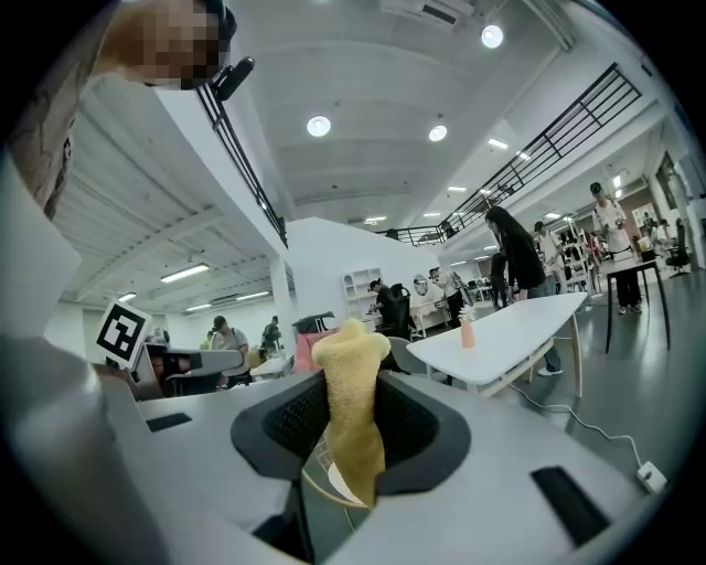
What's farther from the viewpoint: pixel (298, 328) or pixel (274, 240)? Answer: pixel (274, 240)
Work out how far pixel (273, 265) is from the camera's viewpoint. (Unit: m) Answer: 2.95
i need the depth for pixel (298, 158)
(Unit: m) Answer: 4.20
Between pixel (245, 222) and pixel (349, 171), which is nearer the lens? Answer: pixel (245, 222)
